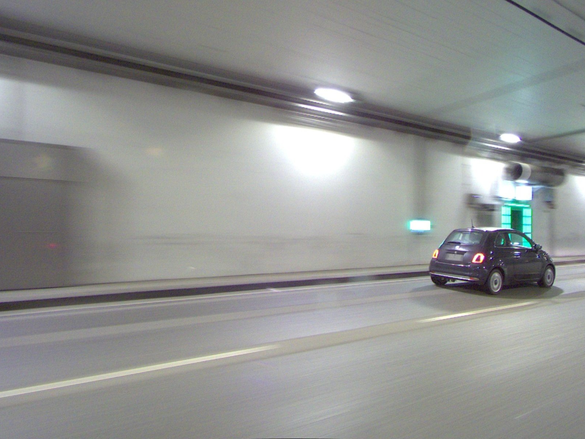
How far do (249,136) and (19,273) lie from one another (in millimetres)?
5663

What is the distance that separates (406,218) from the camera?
12293 mm

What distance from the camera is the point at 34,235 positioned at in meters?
7.02

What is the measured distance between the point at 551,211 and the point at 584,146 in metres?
3.16

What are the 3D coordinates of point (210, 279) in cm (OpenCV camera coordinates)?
(-189, 133, 836)

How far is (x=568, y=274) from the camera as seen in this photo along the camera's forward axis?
36.2 feet

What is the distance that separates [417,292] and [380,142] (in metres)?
5.49

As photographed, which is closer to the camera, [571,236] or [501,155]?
[501,155]

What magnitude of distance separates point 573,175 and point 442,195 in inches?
407

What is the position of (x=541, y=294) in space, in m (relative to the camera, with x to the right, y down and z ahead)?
(5.42, 1.56, 7.74)

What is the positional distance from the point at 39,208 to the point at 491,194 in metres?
15.3

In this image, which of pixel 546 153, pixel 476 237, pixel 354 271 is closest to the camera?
pixel 476 237

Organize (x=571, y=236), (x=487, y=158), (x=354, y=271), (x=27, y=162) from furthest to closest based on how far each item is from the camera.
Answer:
(x=571, y=236) → (x=487, y=158) → (x=354, y=271) → (x=27, y=162)

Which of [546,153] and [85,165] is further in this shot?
[546,153]

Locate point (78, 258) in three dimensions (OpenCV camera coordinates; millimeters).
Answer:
(-4422, 767, 7513)

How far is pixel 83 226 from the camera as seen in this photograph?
7.59 metres

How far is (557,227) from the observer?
1752 cm

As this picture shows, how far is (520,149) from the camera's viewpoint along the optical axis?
15.1 m

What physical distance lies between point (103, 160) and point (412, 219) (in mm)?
9570

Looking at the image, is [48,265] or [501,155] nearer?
[48,265]

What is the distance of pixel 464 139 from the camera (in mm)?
13396

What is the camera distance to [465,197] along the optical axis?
13.9 metres

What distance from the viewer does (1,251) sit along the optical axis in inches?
266
